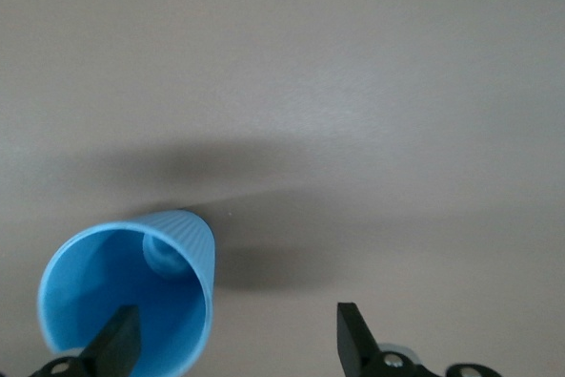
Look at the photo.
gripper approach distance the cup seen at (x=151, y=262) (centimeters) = 11.2
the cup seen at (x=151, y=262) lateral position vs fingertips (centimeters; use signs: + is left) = +7.2
